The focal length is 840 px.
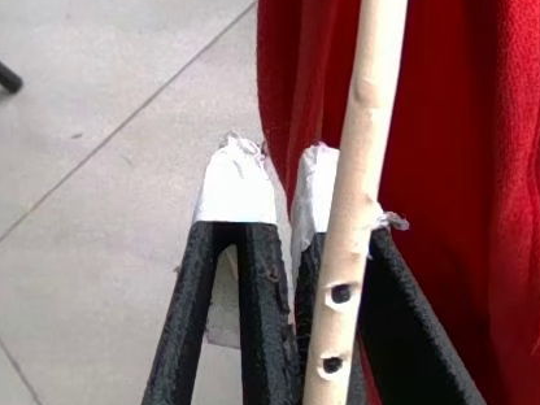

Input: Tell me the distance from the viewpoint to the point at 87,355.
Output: 4 feet.
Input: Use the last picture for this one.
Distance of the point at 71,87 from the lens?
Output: 4 feet.
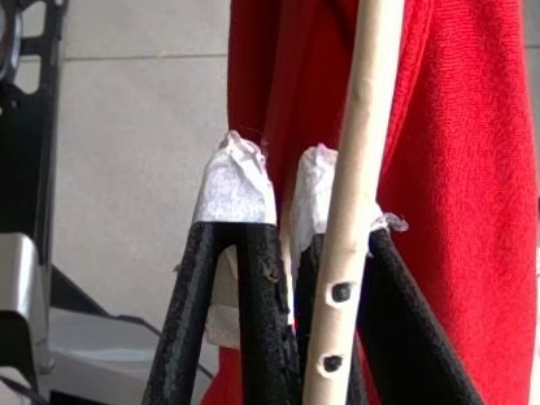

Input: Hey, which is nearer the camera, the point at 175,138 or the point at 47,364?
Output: The point at 47,364.
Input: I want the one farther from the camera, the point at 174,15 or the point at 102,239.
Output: The point at 174,15.
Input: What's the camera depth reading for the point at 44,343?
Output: 2 feet.
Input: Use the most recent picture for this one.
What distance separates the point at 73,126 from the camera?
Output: 4 feet.
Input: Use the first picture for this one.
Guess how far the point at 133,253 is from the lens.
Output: 4 feet.
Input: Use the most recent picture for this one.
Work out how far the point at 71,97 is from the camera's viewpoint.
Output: 4 feet.
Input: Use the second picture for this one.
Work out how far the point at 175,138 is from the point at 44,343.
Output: 2 feet.
